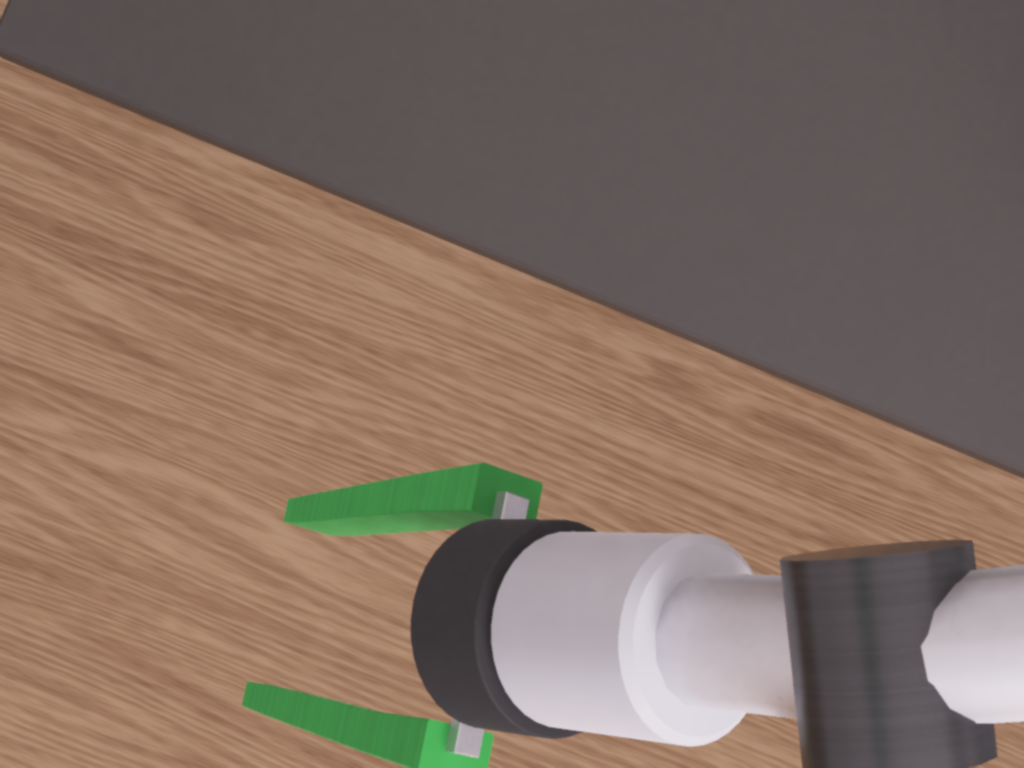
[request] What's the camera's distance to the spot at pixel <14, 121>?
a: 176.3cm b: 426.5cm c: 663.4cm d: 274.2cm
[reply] a: 176.3cm
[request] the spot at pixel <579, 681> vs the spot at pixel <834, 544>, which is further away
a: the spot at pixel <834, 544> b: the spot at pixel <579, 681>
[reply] a: the spot at pixel <834, 544>
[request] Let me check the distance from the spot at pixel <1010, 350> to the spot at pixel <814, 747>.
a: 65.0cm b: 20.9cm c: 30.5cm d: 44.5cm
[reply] d: 44.5cm
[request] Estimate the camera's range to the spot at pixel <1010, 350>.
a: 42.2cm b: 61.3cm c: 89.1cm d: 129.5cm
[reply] c: 89.1cm
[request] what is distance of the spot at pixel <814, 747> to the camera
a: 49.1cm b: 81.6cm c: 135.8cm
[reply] a: 49.1cm
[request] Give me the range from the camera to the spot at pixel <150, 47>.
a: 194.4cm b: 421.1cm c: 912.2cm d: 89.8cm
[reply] d: 89.8cm
